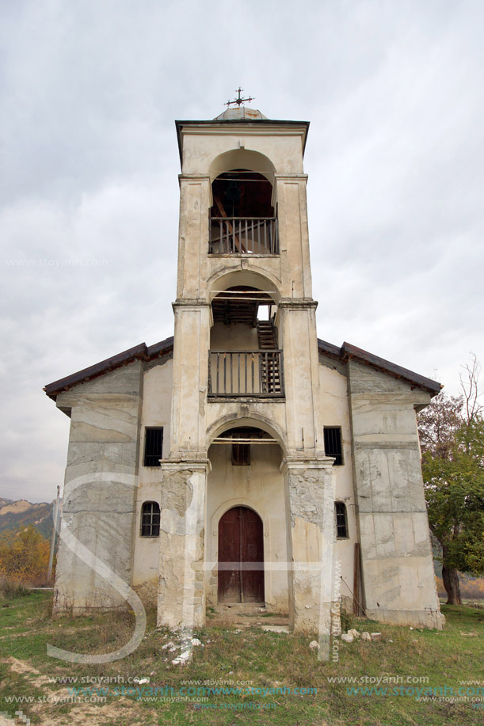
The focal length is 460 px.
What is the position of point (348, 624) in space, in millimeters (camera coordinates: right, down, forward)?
(2430, 5939, 10500)

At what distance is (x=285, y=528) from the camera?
42.7ft

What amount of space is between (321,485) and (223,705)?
4.89 metres

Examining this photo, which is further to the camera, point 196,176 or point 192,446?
point 196,176

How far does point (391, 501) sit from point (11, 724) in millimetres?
9992

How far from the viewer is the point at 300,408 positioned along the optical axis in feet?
36.8

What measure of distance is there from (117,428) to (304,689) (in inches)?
349

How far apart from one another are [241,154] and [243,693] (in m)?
13.3

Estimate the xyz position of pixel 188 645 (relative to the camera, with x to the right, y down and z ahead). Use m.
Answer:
(-0.99, 5.19, 8.48)

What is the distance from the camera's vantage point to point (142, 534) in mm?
13266

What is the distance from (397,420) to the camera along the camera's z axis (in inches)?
539

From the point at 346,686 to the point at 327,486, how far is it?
13.1 feet

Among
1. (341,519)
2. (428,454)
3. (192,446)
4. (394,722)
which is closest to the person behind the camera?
(394,722)

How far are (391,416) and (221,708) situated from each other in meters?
9.22

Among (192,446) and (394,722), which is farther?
(192,446)

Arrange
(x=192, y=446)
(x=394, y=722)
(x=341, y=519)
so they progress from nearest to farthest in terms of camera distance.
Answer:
1. (x=394, y=722)
2. (x=192, y=446)
3. (x=341, y=519)

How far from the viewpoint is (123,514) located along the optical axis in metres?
13.1

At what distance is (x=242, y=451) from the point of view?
44.3 ft

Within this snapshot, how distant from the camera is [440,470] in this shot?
1630 centimetres

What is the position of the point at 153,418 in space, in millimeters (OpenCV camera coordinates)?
(-2731, 1707, 14227)

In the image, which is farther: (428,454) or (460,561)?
(428,454)

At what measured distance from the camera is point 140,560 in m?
12.9

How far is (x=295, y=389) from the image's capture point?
11.4 m
